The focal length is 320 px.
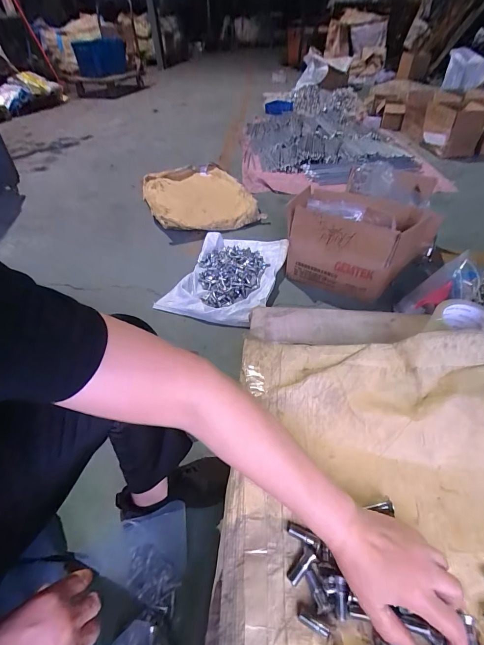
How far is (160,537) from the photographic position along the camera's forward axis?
0.594 meters

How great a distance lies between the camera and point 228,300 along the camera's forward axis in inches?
44.34

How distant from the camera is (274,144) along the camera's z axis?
8.234 feet

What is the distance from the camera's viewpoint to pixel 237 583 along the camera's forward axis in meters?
0.307

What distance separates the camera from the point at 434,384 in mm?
443

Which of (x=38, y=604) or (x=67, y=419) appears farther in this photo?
(x=67, y=419)

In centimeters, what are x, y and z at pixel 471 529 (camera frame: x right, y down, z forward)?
(26.3, 23.7, 34.8)

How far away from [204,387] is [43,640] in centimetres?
22.3

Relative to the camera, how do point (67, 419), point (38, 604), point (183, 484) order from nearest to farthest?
point (38, 604) < point (67, 419) < point (183, 484)

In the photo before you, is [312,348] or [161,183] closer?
[312,348]

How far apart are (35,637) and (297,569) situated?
230 millimetres

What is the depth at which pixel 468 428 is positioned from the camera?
403mm

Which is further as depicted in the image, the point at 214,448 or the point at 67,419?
the point at 67,419

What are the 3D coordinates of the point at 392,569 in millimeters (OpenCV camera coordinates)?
(137, 225, 277)

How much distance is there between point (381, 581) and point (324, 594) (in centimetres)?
6.4

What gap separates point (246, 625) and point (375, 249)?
39.31 inches

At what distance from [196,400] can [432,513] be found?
1.063 feet

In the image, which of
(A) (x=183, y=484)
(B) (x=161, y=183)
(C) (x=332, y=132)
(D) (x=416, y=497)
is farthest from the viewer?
(C) (x=332, y=132)

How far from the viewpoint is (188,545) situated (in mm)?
600

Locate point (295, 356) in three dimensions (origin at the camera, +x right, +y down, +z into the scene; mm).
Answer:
(85, 54, 501)

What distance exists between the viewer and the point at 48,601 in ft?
0.831

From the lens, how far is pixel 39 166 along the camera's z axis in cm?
233.0

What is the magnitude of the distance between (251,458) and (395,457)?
233 millimetres
